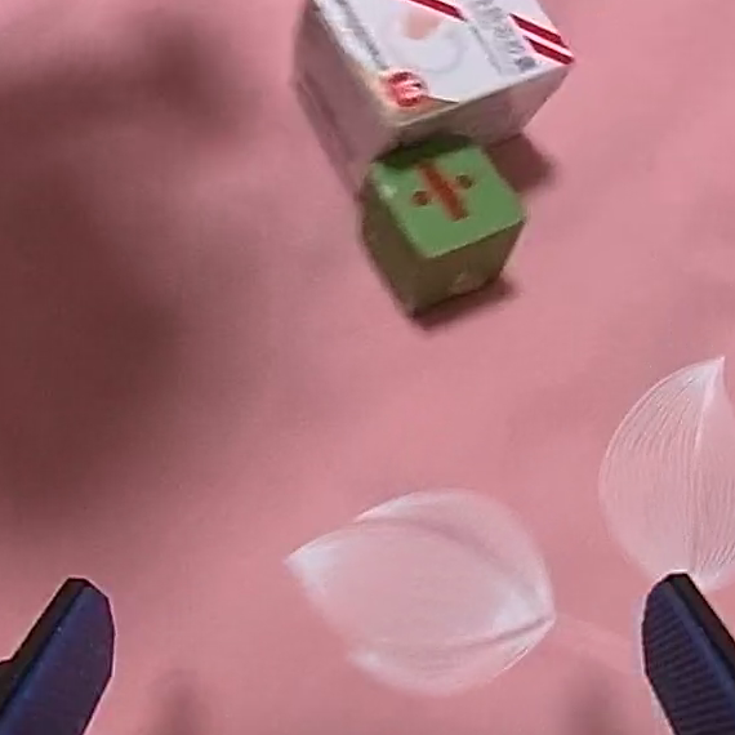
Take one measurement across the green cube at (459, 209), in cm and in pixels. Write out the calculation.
Actual size ~ 3.8 cm
Opposite edges: (368, 255), (509, 185)
Size in pixels = sqrt((509 - 368)**2 + (255 - 185)**2) = 157 px
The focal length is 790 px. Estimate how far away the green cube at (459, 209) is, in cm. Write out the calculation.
Distance = focal length * actual size / size in pixels = 790 * 3.8 / 157 = 19.1 cm
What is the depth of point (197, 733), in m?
0.15
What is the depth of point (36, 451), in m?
0.17
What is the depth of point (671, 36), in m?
0.23
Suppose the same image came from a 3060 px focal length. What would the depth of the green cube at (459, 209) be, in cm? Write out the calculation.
Distance = focal length * actual size / size in pixels = 3060 * 3.8 / 157 = 74.1 cm
